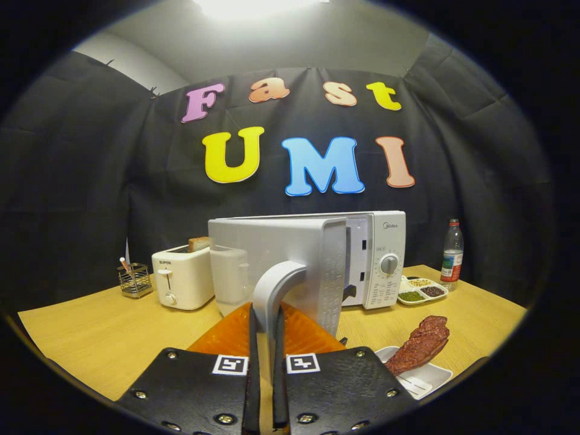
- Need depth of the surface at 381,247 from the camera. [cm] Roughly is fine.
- approx. 34 cm
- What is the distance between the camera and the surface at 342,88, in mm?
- approx. 879 mm
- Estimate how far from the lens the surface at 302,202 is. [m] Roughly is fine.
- approx. 0.81 m
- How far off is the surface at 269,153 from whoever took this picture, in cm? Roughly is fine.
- approx. 84 cm
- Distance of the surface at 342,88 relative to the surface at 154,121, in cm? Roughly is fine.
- approx. 113 cm
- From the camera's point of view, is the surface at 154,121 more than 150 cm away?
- no
